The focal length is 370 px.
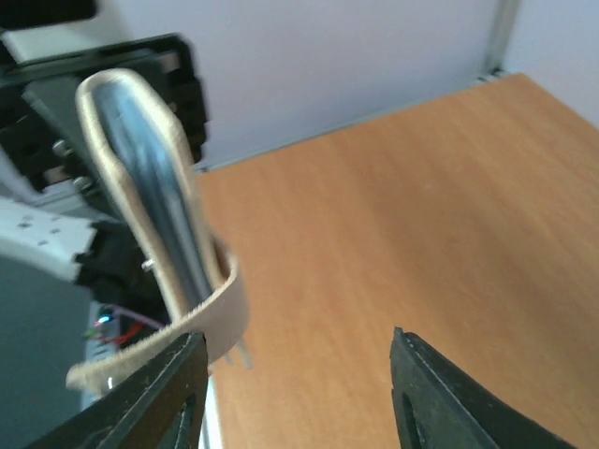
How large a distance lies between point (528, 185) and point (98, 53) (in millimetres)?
596

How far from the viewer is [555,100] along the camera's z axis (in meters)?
0.663

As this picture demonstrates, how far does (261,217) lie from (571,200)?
468mm

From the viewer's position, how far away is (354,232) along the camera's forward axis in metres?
0.566

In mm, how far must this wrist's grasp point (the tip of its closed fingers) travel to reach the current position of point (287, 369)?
392

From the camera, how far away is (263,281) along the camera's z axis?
54.1cm

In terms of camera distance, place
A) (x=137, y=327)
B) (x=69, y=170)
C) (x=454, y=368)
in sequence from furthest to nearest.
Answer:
(x=137, y=327)
(x=69, y=170)
(x=454, y=368)

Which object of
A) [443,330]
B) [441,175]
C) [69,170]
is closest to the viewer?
[69,170]

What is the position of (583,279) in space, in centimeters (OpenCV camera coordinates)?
(36.3, 7.3, 46.0)

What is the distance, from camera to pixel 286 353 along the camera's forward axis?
470 mm

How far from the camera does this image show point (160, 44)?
0.616 ft

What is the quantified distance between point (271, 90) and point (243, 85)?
0.054 m

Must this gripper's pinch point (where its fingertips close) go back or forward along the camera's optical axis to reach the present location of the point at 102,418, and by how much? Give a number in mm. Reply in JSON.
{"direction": "back", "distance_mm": 41}

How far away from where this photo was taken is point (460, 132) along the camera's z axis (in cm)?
65.7

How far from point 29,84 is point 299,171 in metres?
0.529

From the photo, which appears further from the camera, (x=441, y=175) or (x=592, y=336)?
(x=441, y=175)

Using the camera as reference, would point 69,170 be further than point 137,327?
No

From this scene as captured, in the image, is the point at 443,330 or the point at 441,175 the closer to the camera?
the point at 443,330

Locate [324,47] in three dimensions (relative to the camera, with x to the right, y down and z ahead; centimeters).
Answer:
(4.9, -31.2, 65.5)

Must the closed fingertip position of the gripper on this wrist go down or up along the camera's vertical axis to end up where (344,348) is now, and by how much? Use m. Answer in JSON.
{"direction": "down", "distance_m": 0.125}

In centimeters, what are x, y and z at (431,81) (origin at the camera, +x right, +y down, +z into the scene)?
(28.6, -29.6, 77.4)

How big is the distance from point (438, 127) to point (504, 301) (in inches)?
13.65

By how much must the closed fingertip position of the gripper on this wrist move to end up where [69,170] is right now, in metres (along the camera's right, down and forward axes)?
(-0.114, -0.059, 0.088)

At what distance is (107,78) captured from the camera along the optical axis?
120 mm

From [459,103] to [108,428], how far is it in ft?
2.561

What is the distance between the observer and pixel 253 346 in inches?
19.04

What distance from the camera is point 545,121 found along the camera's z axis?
0.637 m
